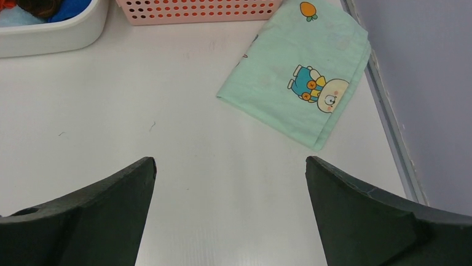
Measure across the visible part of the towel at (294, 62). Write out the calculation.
True size: about 18.3 cm
Edges: (258, 37), (349, 99)
Size in pixels = sqrt((349 - 258)^2 + (99 - 37)^2) = 110 px
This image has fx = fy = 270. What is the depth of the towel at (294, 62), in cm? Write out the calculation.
Depth = focal length * true size / size in pixels = 270 * 18.3 / 110 = 44.9 cm
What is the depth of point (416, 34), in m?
0.421
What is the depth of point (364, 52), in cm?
47.2
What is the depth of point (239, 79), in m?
0.428
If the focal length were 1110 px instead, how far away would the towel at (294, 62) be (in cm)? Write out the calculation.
Depth = focal length * true size / size in pixels = 1110 * 18.3 / 110 = 184.7 cm
